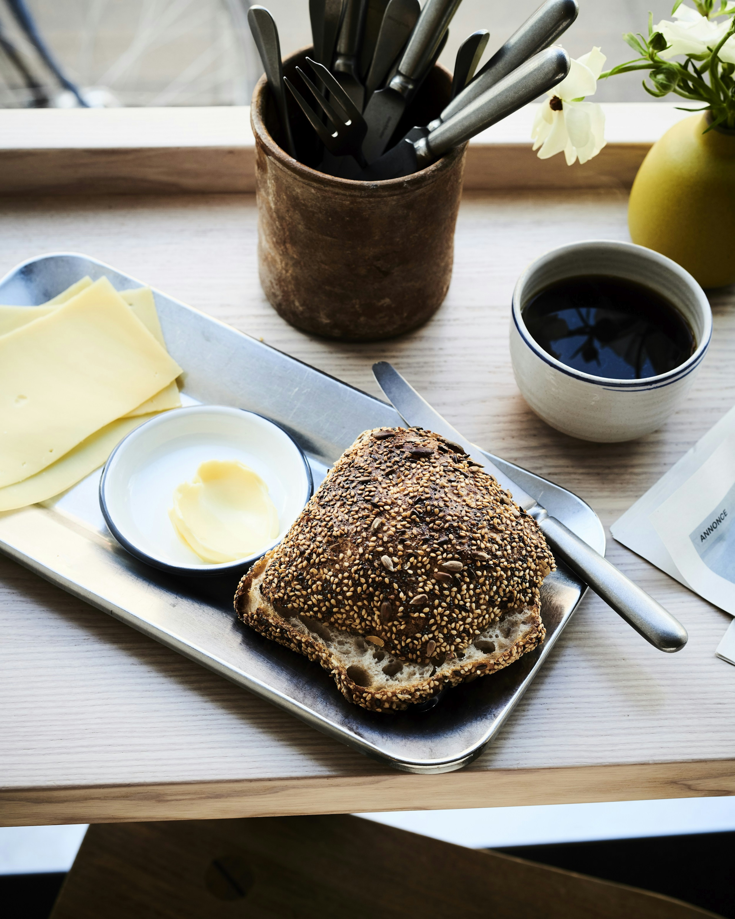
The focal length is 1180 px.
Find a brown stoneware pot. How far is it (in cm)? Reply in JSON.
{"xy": [353, 228], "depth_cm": 49.9}
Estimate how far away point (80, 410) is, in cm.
51.3
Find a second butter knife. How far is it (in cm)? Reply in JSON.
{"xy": [549, 526], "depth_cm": 46.5}
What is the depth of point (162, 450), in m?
0.509
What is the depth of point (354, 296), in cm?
53.0
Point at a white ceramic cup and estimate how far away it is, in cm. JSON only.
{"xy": [589, 391], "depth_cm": 47.7}
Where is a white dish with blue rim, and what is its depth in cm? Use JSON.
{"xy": [178, 464], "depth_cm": 50.7}
